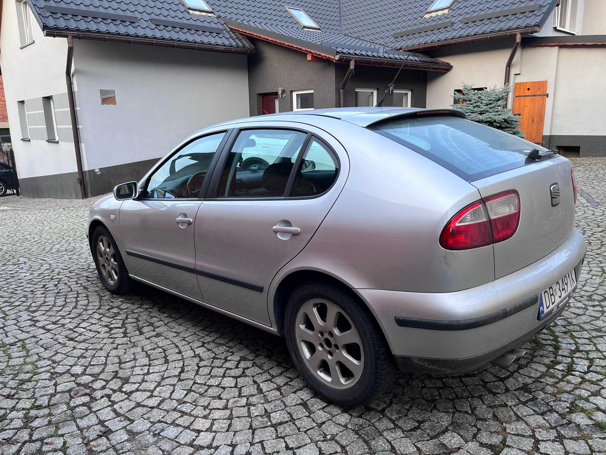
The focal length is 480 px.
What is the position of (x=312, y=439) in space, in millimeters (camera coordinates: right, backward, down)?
(46, -2469, 1082)

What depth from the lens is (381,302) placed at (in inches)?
92.2

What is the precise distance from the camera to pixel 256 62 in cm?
1464

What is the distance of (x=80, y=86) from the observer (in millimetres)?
11836

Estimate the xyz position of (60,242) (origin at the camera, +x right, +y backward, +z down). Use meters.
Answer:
(-3.68, -7.34, 0.22)

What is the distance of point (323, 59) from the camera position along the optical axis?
12453 millimetres

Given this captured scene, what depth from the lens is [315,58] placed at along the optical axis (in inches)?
493

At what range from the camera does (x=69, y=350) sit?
3564 millimetres

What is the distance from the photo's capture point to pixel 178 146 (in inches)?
153

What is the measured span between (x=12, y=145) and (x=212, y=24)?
9293mm

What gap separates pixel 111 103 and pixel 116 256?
30.4 ft

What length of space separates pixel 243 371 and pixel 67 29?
1062 cm

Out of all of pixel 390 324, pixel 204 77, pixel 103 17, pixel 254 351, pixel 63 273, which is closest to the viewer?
pixel 390 324

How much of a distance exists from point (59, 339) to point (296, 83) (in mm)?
11035

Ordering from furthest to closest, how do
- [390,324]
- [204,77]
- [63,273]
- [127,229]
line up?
[204,77] > [63,273] > [127,229] > [390,324]

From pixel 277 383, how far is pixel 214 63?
1289 centimetres

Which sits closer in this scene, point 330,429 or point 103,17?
point 330,429

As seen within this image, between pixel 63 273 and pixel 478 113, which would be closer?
pixel 63 273

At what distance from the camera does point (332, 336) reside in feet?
8.67

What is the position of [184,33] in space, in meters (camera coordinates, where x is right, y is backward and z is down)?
(-3.21, -13.12, -5.25)

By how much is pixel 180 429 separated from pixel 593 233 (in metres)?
5.45

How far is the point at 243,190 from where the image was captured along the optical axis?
124 inches
